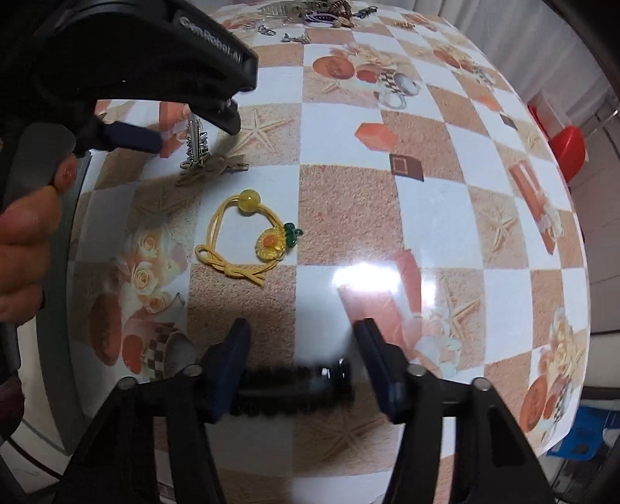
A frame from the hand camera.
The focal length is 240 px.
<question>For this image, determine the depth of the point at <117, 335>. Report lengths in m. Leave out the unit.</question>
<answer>0.12</answer>
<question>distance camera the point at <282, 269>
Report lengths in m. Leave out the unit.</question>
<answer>0.13</answer>
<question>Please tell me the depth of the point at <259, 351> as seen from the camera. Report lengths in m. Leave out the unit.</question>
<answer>0.12</answer>
